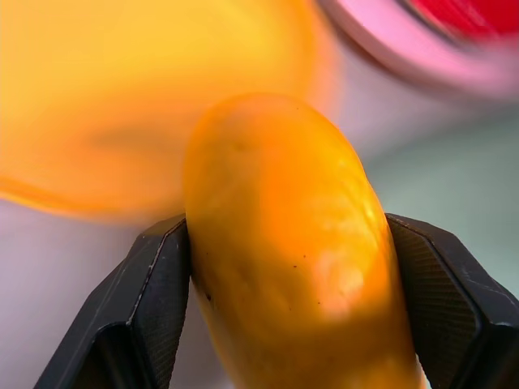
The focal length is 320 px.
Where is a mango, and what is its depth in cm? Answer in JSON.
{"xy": [285, 242], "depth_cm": 6.9}
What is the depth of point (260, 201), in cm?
7.3
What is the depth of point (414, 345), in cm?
7.5
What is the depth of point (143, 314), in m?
0.062
